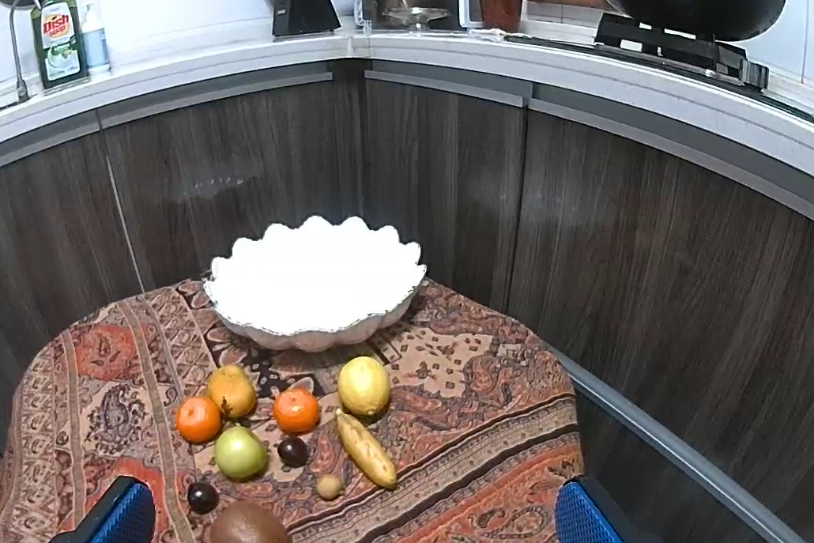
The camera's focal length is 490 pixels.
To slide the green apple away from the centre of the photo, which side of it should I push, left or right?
right
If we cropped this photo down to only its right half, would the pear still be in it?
no
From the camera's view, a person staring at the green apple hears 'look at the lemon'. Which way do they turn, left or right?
right
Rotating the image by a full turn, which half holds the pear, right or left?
left
